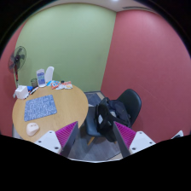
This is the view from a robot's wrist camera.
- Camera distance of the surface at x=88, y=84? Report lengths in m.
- About 1.918 meters
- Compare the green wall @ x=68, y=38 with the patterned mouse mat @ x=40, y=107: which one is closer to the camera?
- The patterned mouse mat
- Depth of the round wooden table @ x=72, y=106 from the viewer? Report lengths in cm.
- About 55.9 centimeters
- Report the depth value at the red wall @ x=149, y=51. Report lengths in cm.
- About 74.3 centimeters
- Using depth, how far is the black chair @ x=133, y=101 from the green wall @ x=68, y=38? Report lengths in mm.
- About 1543 millimeters
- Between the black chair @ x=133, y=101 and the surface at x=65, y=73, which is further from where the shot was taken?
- The surface at x=65, y=73
